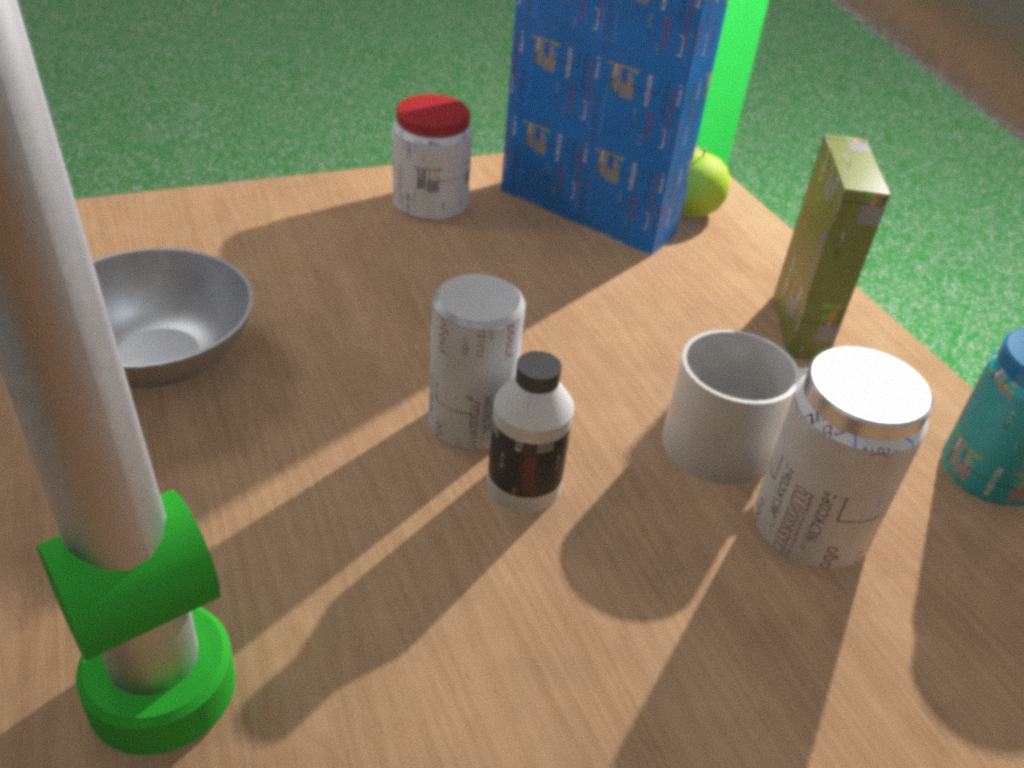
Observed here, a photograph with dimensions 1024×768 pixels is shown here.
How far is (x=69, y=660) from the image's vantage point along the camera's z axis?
1.834 ft

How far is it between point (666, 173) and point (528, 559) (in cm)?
43.3

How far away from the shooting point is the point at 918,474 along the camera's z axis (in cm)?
74.4

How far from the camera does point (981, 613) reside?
64.3cm

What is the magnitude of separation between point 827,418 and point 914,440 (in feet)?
0.185

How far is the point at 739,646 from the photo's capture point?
606 mm

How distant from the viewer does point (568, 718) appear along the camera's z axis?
557 millimetres

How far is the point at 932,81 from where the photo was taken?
3718 millimetres

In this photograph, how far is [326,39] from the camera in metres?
3.533

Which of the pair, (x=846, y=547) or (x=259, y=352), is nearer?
(x=846, y=547)

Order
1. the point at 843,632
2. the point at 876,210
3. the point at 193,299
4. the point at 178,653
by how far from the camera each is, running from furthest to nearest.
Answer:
1. the point at 193,299
2. the point at 876,210
3. the point at 843,632
4. the point at 178,653

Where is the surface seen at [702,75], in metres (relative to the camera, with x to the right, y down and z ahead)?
(0.174, -0.282, 0.865)

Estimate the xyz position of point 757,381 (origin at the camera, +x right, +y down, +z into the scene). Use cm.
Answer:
(19.4, -0.2, 74.7)

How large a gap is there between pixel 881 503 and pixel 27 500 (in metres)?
0.575

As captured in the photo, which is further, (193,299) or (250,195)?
(250,195)

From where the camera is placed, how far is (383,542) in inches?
25.47

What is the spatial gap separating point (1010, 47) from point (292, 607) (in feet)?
1.768

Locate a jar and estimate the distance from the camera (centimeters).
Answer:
(841, 456), 59.2 centimeters

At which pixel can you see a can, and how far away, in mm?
[471, 355], 660 mm
